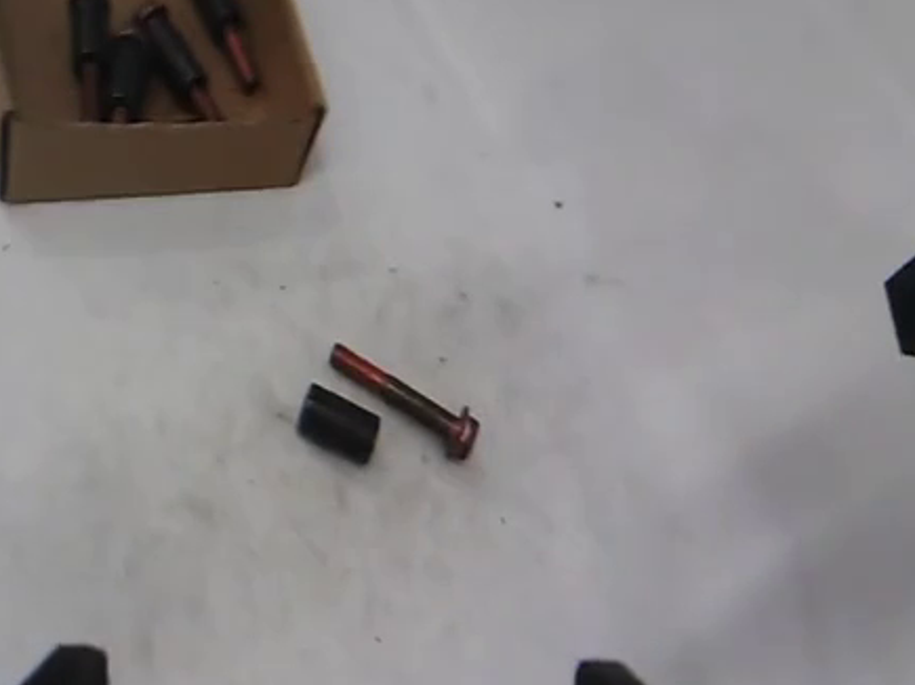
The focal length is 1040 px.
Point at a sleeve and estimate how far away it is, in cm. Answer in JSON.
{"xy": [341, 423], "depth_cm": 35.7}
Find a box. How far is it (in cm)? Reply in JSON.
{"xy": [165, 152], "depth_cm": 38.5}
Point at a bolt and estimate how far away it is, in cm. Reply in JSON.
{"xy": [404, 402], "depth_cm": 37.9}
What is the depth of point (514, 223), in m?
0.467
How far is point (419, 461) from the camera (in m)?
0.383
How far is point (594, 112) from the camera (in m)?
0.521
